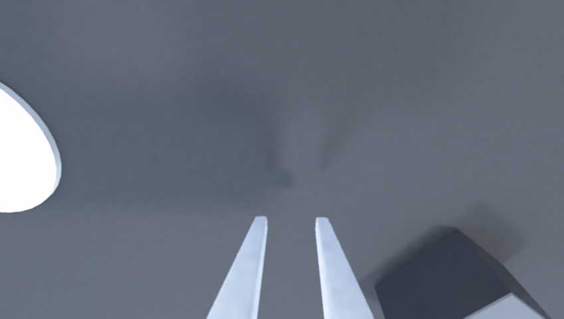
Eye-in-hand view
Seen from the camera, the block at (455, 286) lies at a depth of 14.8 cm.
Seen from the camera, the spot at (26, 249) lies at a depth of 17.9 cm.
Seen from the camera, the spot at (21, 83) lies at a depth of 12.8 cm.
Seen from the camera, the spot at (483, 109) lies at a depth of 13.2 cm.
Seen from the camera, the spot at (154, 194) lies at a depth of 15.7 cm.
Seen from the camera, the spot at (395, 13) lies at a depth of 11.4 cm.
